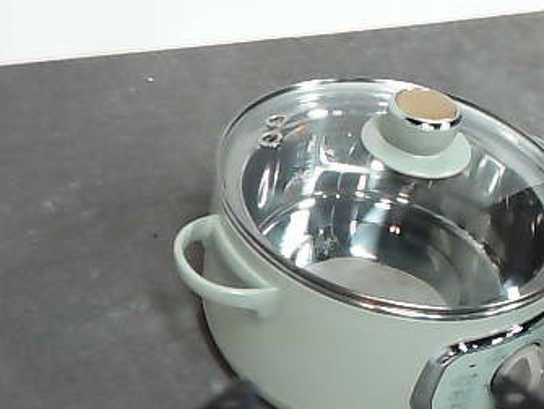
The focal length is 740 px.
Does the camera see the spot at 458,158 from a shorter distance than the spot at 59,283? yes
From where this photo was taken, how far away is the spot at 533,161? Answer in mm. approximately 521 mm
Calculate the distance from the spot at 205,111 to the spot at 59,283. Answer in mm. approximately 261 mm
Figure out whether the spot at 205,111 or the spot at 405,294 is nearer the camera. the spot at 405,294
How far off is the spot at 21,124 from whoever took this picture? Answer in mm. approximately 707 mm
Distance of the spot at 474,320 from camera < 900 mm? yes
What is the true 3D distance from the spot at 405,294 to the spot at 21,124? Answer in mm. approximately 380 mm
